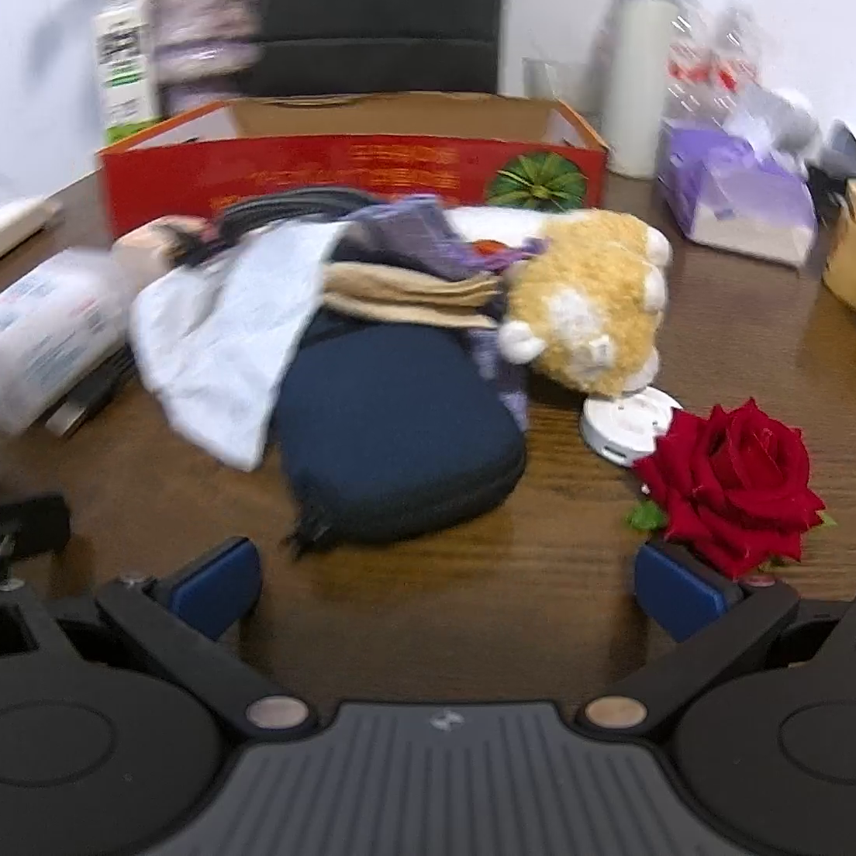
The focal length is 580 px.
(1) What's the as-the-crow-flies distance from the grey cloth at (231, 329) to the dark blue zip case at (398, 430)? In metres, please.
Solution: Estimated: 0.079 metres.
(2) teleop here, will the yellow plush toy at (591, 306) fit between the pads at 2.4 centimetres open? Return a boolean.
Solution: False
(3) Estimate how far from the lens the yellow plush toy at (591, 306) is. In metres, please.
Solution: I'd say 0.185 metres.
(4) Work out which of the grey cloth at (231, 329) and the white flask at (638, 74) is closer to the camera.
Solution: It's the grey cloth.
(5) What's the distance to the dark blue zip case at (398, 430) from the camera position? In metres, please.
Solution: It's roughly 0.160 metres from the lens.
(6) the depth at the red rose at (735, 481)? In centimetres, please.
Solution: The depth is 14.4 centimetres.
